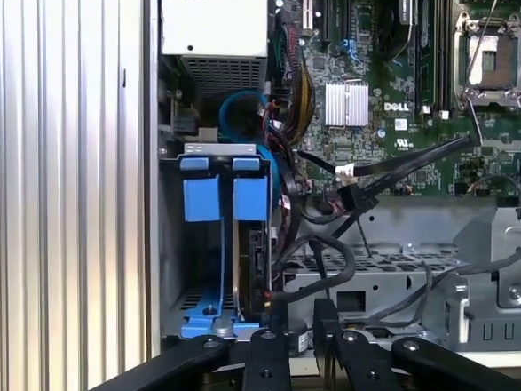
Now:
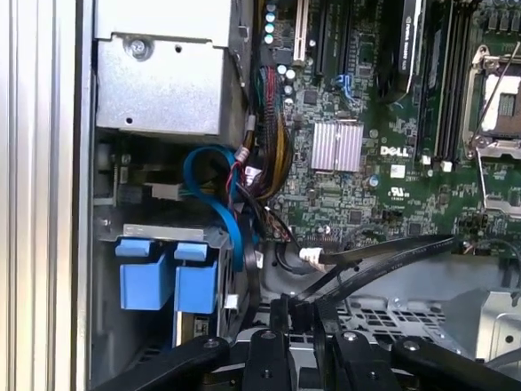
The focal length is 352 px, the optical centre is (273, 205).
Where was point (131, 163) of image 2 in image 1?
[181, 100]
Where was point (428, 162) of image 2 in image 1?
[428, 111]
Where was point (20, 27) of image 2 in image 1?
[49, 16]
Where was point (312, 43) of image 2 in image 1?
[318, 14]
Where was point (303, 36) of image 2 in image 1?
[310, 8]
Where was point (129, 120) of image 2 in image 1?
[190, 47]
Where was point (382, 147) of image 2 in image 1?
[386, 104]
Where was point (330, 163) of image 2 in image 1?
[342, 119]
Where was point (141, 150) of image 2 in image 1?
[188, 91]
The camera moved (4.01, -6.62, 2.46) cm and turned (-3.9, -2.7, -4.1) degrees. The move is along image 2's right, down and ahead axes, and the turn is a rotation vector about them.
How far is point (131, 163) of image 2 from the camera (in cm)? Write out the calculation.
In image 1: (181, 100)
Lens distortion: small
Without the rotation = (181, 100) rotated by (3.9, 2.7, 4.1) degrees = (205, 69)
Parallax in y = 69 - 163 = -94 px
Pixels from centre = 69 - 205 = -136 px
Depth = (focal length × move down - pixels from centre × move ahead) / parallax = (352 × (-6.62) - (-136) × 2.46) / (-94) = (-2330.24 - (-334.56)) / (-94) = -1995.68 / (-94) = 21.2 cm
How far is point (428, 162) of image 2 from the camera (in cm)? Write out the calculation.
In image 1: (428, 111)
Lens distortion: small
Without the rotation = (428, 111) rotated by (3.9, 2.7, 4.1) degrees = (459, 95)
Parallax in y = 95 - 162 = -67 px
Pixels from centre = 95 - 205 = -110 px
Depth = (focal length × move down - pixels from centre × move ahead) / parallax = (352 × (-6.62) - (-110) × 2.46) / (-67) = (-2330.24 - (-270.6)) / (-67) = -2059.64 / (-67) = 30.7 cm
